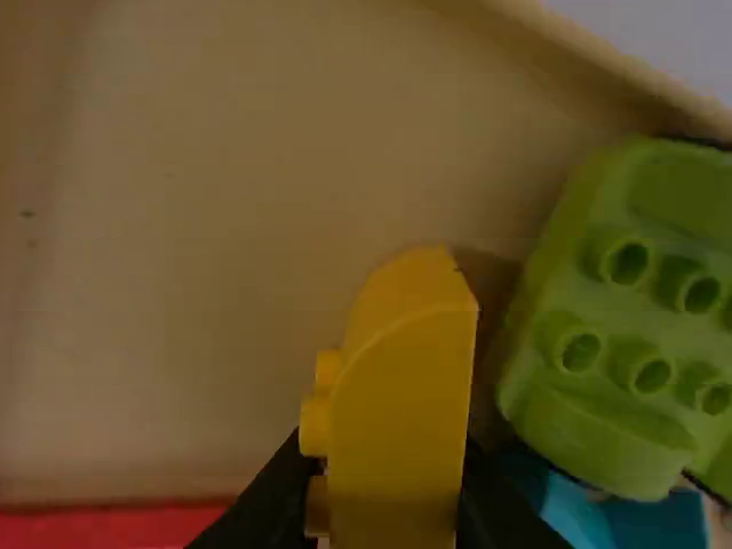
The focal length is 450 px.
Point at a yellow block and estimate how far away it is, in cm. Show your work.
Position in the image: (399, 400)
Endpoints: (312, 390), (469, 406)
Apparent span = sqrt((469 - 312)**2 + (406 - 390)**2) = 158 px
Real span ~ 2.4 cm
Distance from the camera = focal length * real span / apparent span = 450 * 2.4 / 158 = 6.8 cm
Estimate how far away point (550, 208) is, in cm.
9.1
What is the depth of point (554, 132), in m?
0.087
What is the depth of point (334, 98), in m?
0.079
